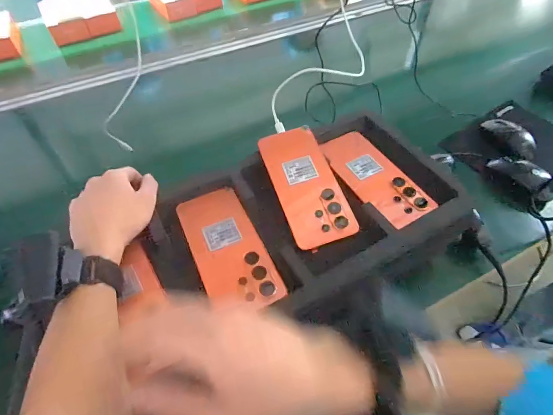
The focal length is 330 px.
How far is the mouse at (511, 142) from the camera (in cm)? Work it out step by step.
Edge pixels: (485, 120), (532, 159)
Real size across the line of sight ≈ 11.7 cm
Size in pixels = √((532 - 485)² + (159 - 120)²) = 61 px
Distance = focal length × real size / size in pixels = 330 × 11.7 / 61 = 63.3 cm
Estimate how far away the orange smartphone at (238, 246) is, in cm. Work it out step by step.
Edge pixels: (208, 193), (265, 306)
Real size across the line of sight ≈ 14.5 cm
Size in pixels = √((265 - 208)² + (306 - 193)²) = 127 px
Distance = focal length × real size / size in pixels = 330 × 14.5 / 127 = 37.7 cm
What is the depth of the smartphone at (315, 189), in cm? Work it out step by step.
Edge pixels: (285, 131), (329, 243)
Real size across the line of sight ≈ 15.4 cm
Size in pixels = √((329 - 285)² + (243 - 131)²) = 120 px
Distance = focal length × real size / size in pixels = 330 × 15.4 / 120 = 42.4 cm
